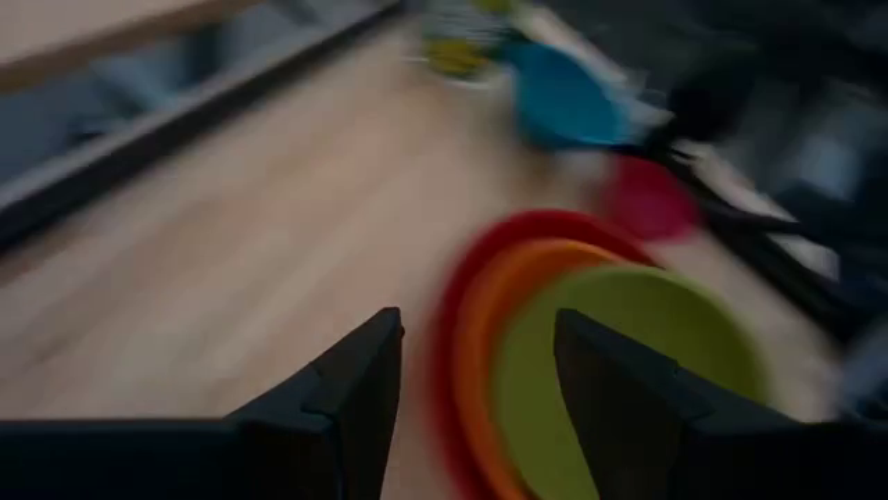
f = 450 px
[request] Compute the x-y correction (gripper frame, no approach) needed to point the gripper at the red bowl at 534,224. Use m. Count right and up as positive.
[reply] [0.056, -0.042]
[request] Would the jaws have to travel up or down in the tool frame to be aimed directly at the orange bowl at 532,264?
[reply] down
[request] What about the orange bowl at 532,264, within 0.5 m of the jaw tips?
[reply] yes
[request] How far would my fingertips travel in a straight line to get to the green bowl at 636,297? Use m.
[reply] 0.265
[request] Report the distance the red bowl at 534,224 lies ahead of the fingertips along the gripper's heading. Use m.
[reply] 0.239
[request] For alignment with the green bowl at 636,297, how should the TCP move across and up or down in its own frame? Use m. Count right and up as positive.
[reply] [0.131, -0.091]
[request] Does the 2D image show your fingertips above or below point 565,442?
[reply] above
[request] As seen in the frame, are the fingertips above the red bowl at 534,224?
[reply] no
